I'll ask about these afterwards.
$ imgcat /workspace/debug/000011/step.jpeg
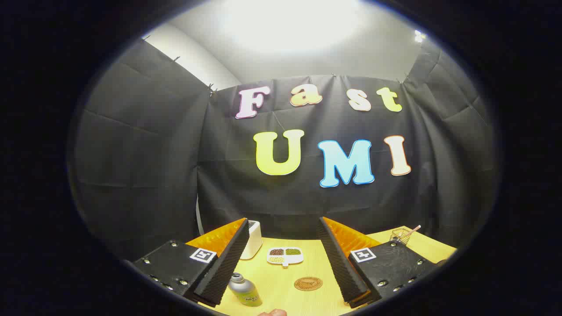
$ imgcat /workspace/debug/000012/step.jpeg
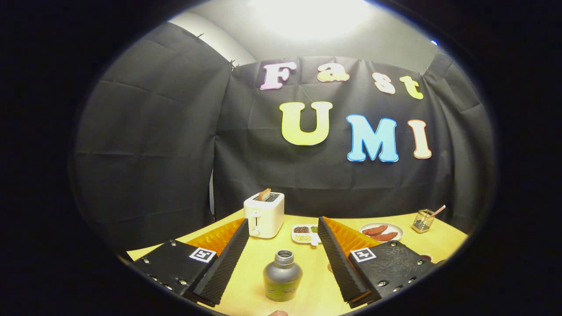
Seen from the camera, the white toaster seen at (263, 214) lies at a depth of 0.434 m.
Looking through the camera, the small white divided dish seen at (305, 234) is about 0.469 m away.
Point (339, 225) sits 0.123 m from the camera.
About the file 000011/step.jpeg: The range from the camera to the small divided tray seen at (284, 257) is 0.486 m.
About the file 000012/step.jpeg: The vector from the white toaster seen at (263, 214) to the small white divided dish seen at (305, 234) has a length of 0.186 m.
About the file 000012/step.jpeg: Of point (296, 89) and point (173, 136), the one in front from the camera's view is point (173, 136).
